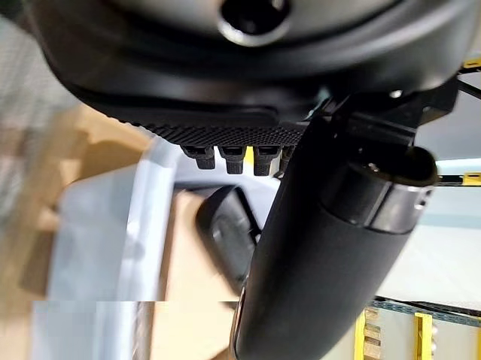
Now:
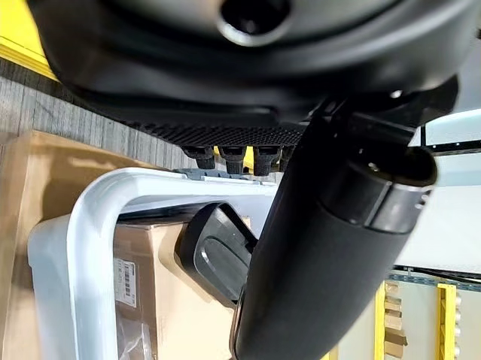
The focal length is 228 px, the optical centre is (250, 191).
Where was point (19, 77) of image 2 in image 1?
hidden
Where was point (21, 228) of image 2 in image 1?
[57, 183]
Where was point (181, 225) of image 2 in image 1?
[201, 196]
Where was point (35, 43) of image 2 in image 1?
hidden
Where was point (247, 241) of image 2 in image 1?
[252, 228]
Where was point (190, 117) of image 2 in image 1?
on the gripper
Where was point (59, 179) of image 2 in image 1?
[95, 149]
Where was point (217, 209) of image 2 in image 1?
[233, 188]
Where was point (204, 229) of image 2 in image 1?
[221, 202]
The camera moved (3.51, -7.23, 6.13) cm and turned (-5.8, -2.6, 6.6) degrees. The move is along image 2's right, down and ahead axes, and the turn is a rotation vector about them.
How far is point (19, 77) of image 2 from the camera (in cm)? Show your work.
Match in image 1: hidden, so can't triangulate
Depth by eye ~ 47.3 cm
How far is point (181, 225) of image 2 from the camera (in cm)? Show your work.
Match in image 1: (201, 196)
Lens distortion: small
With the camera's turn undone = (201, 196) rotated by (5.8, 2.6, -6.6) degrees = (211, 178)
Parallax in y = 178 - 225 = -47 px
Pixels from centre = 178 - 191 = -13 px
Depth = (focal length * move down - pixels from centre * move ahead) / parallax = (228 * (-7.23) - (-13) * 6.13) / (-47) = (-1648.44 - (-79.69)) / (-47) = -1568.75 / (-47) = 33.4 cm
